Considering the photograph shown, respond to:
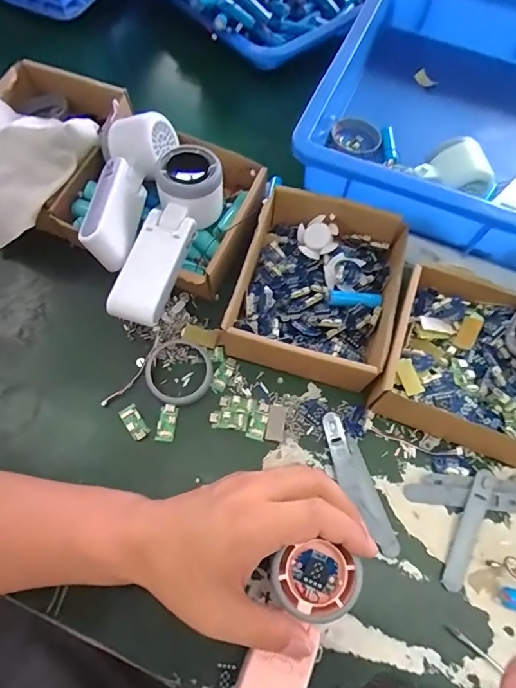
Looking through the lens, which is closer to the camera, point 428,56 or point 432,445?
point 432,445

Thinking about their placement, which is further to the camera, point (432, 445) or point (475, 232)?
point (475, 232)

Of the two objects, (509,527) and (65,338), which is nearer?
(509,527)

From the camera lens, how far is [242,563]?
0.26 metres

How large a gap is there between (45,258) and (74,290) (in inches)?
2.08

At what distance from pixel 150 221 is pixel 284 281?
0.14 metres

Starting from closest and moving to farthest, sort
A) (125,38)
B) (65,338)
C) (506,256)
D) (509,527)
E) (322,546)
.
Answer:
(322,546), (509,527), (65,338), (506,256), (125,38)

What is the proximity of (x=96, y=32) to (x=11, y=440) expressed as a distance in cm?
61.3

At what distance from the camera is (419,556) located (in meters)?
0.33

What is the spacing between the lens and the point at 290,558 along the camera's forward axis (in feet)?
0.90

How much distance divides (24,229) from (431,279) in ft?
1.25

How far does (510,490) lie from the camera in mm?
347

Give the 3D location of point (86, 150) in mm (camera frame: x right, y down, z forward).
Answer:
(-165, -187, 406)

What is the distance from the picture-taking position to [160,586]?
254 mm

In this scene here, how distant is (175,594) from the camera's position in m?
0.25

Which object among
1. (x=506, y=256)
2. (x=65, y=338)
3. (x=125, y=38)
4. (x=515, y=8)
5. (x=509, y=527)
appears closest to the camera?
(x=509, y=527)

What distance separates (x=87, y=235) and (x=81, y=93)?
0.23m

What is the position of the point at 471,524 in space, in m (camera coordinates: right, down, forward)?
(0.170, 0.144, 0.335)

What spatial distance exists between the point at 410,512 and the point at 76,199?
41.4 centimetres

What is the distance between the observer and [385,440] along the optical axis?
1.198ft

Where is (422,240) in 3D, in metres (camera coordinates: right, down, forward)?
(0.180, -0.114, 0.461)

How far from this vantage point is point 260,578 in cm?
31.7

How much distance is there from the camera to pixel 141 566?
0.26 m
